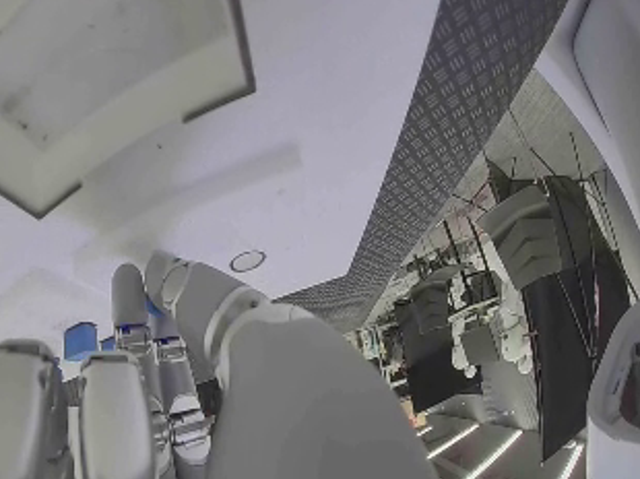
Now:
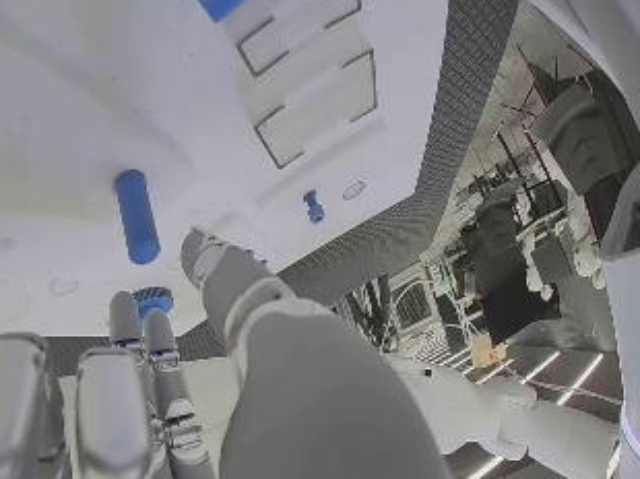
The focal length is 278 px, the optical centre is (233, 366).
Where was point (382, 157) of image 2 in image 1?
[300, 217]
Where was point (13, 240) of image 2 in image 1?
out of view
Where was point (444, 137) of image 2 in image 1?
[402, 205]
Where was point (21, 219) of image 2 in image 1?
out of view
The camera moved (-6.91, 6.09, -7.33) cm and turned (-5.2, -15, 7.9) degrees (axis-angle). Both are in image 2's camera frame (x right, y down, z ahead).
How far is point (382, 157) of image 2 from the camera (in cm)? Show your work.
Match in image 1: (300, 217)
Lens distortion: too large to triangulate
Depth ≈ 19.6 cm
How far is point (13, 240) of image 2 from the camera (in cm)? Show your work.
Match in image 1: out of view, so can't triangulate
Depth ≈ 12.4 cm
